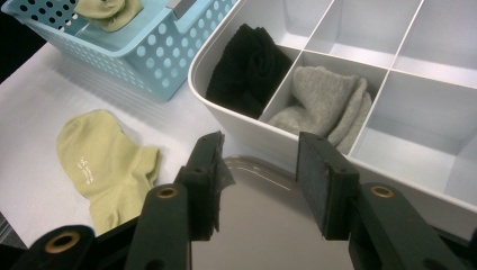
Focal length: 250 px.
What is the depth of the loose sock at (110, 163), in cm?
27.2
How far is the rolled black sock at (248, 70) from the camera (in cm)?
19.5
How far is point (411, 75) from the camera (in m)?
0.150
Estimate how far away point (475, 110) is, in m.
0.147
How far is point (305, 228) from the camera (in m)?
0.175
